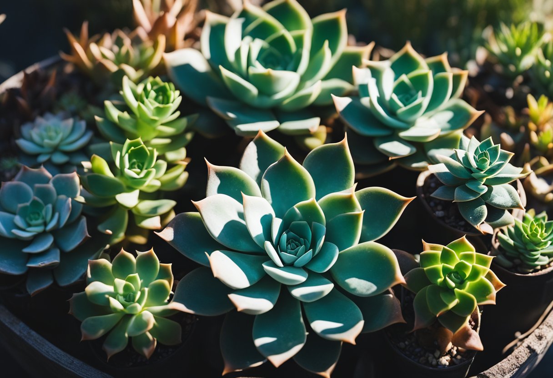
width of the echeveria rosette at column 404, row 111 ... 10 cm
